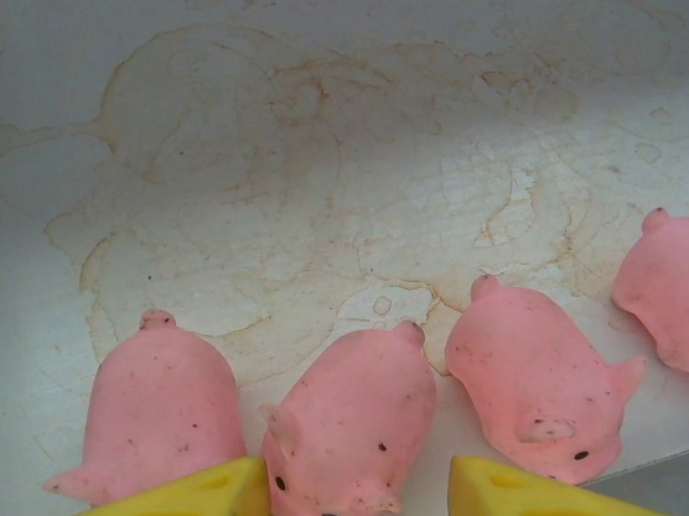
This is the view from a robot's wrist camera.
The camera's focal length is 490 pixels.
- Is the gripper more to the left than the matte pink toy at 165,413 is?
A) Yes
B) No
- B
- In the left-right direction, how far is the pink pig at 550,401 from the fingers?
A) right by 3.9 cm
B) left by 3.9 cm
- A
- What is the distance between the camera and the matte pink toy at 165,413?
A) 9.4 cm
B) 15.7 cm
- A
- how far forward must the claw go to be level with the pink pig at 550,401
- 1.1 cm
